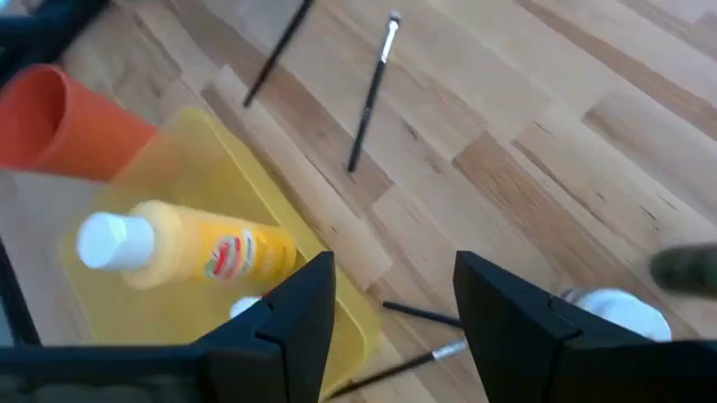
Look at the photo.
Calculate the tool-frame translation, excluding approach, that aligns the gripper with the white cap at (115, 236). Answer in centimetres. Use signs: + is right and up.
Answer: (-13.4, -2.2)
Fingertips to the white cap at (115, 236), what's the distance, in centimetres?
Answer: 14.9
